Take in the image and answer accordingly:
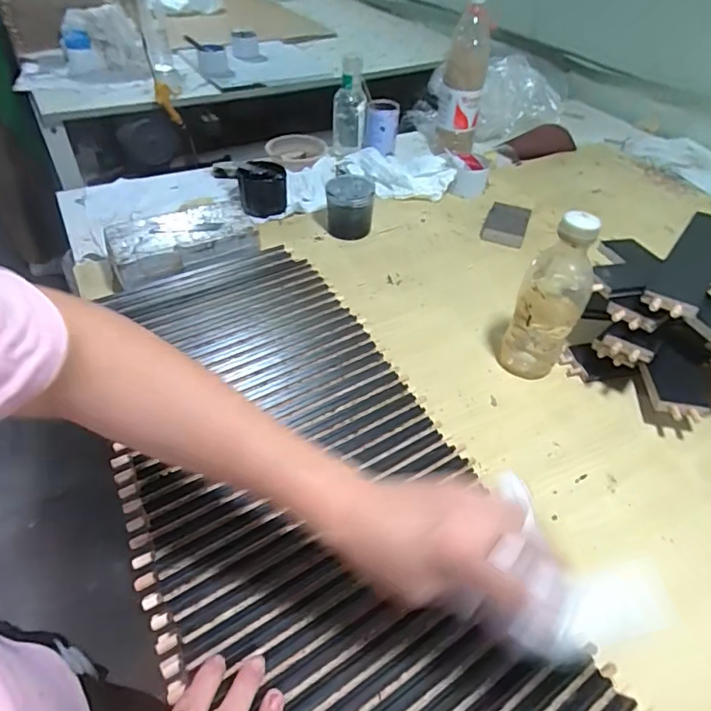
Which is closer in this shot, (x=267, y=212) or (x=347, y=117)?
(x=267, y=212)

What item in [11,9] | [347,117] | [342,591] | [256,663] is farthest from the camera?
[11,9]

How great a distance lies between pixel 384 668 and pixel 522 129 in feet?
3.886

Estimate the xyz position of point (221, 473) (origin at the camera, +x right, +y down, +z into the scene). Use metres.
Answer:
(-0.086, 0.076, 0.324)

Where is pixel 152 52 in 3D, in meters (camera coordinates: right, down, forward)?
(-0.508, -0.758, 1.253)

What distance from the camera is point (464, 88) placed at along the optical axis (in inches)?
40.77

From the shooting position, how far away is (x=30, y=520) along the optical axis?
140.5 centimetres

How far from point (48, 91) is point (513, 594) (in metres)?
1.504

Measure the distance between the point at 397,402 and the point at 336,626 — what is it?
0.761ft

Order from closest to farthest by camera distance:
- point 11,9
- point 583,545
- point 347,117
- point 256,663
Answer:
point 256,663, point 583,545, point 347,117, point 11,9

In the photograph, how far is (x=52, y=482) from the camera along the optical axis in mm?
1396

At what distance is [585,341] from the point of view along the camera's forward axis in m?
0.673

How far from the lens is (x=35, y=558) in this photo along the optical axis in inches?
56.20

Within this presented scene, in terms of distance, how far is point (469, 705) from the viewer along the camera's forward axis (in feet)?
1.155

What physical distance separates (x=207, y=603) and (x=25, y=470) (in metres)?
1.260

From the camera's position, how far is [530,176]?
107.9 cm

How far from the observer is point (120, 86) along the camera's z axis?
1221mm

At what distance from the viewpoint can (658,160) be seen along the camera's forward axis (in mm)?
1135

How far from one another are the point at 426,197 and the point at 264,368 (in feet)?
1.812

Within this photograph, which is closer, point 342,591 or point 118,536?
point 342,591

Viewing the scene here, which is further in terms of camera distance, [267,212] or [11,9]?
[11,9]

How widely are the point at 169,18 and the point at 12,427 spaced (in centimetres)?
139.9

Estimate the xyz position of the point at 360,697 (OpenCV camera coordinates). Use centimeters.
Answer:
(0.3, 24.0, 35.3)
